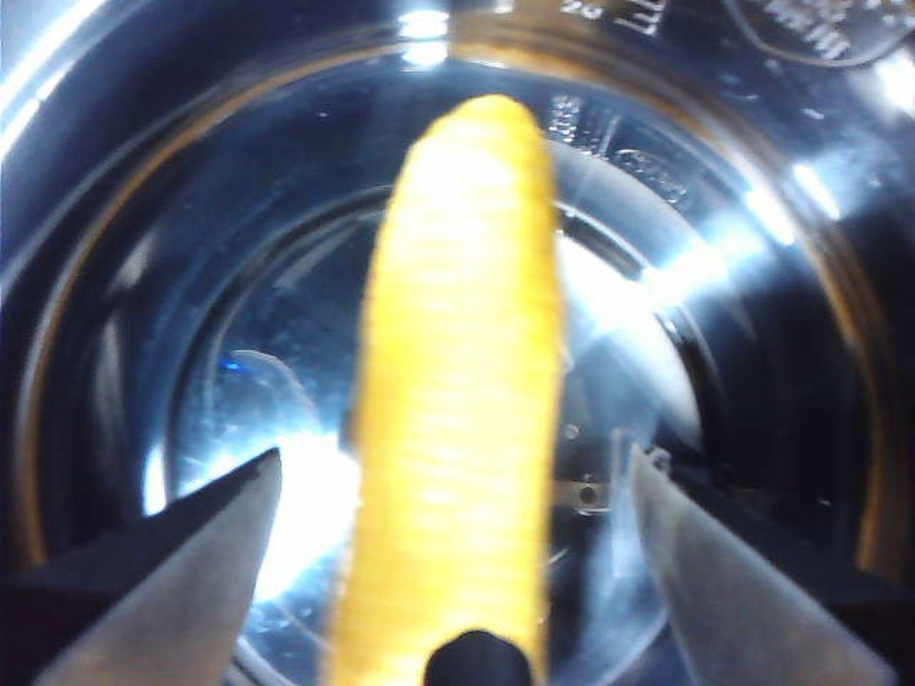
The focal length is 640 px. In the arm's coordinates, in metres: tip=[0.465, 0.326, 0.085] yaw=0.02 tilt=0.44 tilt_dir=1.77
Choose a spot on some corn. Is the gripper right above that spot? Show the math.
Corn: at (459, 415)
Where the gripper would land: (468, 465)
Gap right in the image ≈ 0.001 m
Gap up in the image ≈ 0.012 m
Image right, in the arm's axes = (cos(yaw), sin(yaw)) = (cos(0.02), sin(0.02)) = (1.000, 0.020)
Image up, in the arm's axes = (-sin(yaw), cos(yaw)) = (-0.020, 1.000)
Move = gap right × image right + gap up × image up = 0.001 × (1.000, 0.020) + 0.012 × (-0.020, 1.000) = (0.001, 0.012) m
New position = tip + move = (0.465, 0.326) + (0.001, 0.012) = (0.466, 0.338) m
Distance to move = √(0.001² + 0.012²) = 0.012 m
Lined up (within 0.02 m)? 0.012 < 0.02, so yes
